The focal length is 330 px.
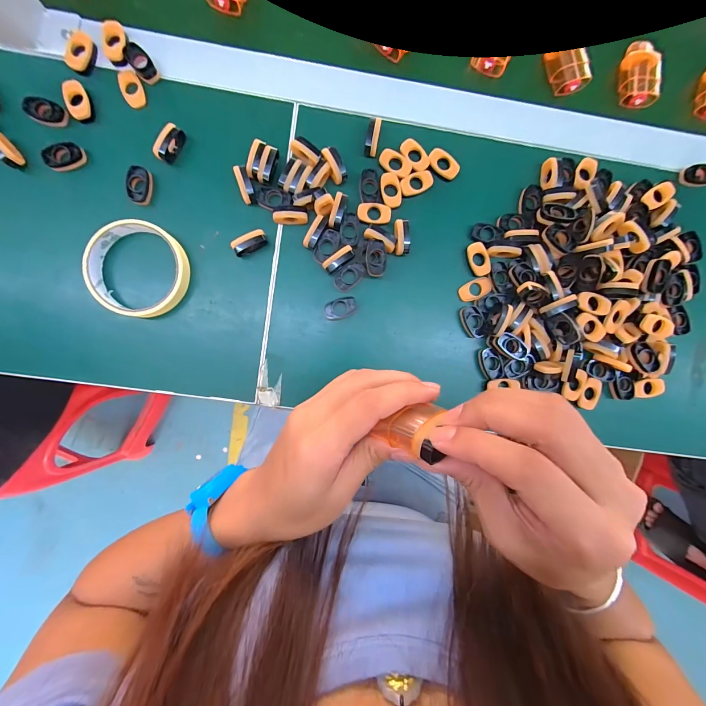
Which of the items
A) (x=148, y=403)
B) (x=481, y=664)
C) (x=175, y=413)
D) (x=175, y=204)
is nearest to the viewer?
(x=481, y=664)

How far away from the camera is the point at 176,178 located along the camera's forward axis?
0.315m

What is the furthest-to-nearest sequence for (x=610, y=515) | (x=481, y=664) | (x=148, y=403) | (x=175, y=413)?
(x=175, y=413) > (x=148, y=403) > (x=481, y=664) > (x=610, y=515)

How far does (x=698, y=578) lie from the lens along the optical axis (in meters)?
0.911

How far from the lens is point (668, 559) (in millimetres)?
967

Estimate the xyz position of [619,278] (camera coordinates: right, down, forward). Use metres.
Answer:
(0.258, -0.073, 0.316)

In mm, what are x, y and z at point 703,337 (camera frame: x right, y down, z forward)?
(557, -24, 519)

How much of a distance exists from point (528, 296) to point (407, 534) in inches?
9.40

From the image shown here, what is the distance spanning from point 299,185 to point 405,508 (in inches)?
12.89

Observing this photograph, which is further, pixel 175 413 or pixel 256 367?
pixel 175 413

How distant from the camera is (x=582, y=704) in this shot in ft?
0.472

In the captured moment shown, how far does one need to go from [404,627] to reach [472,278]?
28.7 cm

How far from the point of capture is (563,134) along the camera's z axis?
34.4cm

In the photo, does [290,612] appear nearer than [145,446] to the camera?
Yes

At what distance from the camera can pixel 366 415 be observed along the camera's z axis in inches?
6.71

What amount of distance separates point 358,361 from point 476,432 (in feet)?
0.663

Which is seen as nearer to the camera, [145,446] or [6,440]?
[6,440]

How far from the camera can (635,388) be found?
1.102ft

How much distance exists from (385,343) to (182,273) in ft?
0.670

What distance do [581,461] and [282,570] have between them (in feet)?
0.542

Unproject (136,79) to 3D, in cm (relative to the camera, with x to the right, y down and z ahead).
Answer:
(-20.4, -25.8, 30.7)

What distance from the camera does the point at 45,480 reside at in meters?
0.667

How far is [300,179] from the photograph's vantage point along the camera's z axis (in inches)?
11.99
